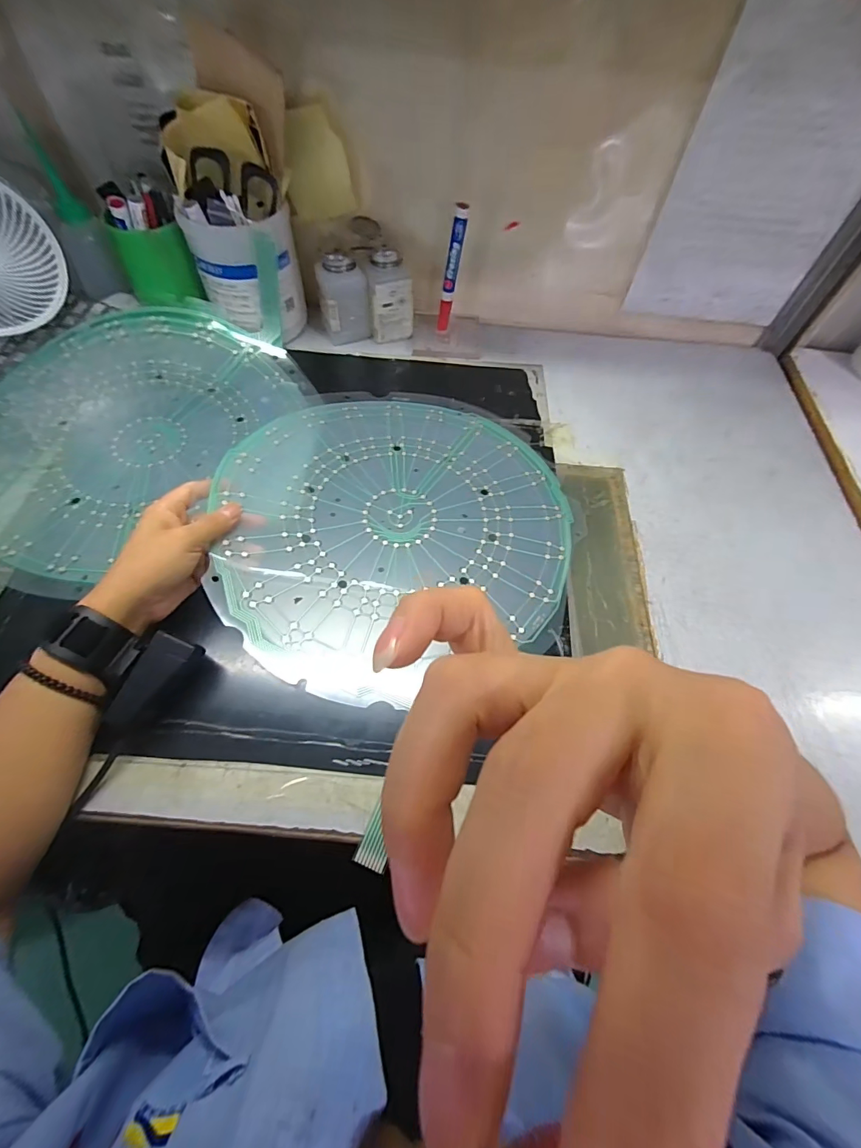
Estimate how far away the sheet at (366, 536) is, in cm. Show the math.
Opposite edges: (213, 555), (572, 555)
Physical span across the line of sight ≈ 34.9 cm
Span in pixels = 572 − 213 = 359 px
Focal length ≈ 440 px
Depth = focal length × physical span / span in pixels = 440 × 34.9 / 359 = 42.8 cm
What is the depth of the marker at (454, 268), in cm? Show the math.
Opposite edges: (463, 203), (441, 334)
Physical span across the line of sight ≈ 16.1 cm
Span in pixels = √((463 − 441)² + (334 − 203)²) = 133 px
Depth = focal length × physical span / span in pixels = 440 × 16.1 / 133 = 53.3 cm
